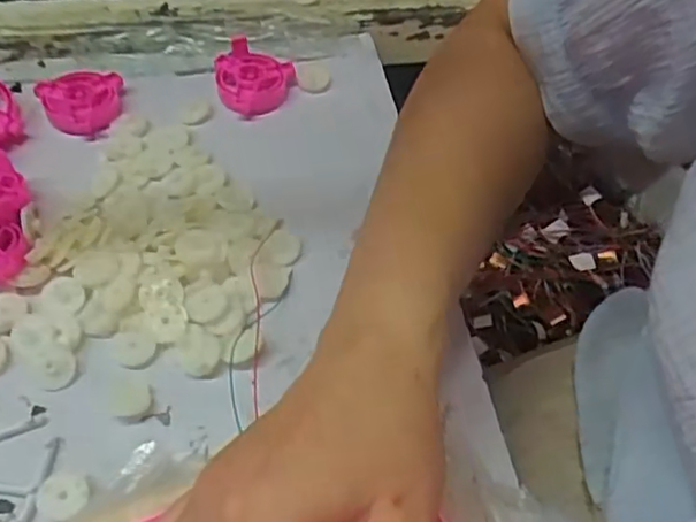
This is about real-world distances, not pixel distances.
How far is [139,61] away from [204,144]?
0.328 ft

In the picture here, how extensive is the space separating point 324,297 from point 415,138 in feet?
0.368

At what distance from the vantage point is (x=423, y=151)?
1.108 feet

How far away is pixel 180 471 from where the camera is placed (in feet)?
1.093

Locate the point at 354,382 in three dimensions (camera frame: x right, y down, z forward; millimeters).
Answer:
(2, 41, 242)

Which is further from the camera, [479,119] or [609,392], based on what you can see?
[609,392]

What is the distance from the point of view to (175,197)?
44.1cm

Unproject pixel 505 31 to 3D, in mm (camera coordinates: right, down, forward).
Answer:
(78, -113, 356)

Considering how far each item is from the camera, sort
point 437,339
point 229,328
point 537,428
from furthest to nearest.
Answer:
point 537,428 > point 229,328 > point 437,339

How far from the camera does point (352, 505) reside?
0.220 meters

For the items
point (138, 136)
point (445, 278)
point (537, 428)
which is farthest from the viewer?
point (138, 136)

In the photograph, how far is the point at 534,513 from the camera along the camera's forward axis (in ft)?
0.979

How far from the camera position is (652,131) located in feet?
1.028

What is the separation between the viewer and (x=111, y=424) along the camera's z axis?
0.352m

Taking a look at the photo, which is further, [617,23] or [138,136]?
[138,136]

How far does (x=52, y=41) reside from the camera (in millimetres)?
521

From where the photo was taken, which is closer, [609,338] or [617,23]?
[617,23]

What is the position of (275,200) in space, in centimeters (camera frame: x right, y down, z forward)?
(-4.5, -3.8, 45.0)

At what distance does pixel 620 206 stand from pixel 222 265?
65.2 cm

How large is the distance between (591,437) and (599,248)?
0.471 metres

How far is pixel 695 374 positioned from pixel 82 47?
17.96 inches

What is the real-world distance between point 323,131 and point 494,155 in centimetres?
17.7

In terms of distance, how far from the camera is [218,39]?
1.731 feet
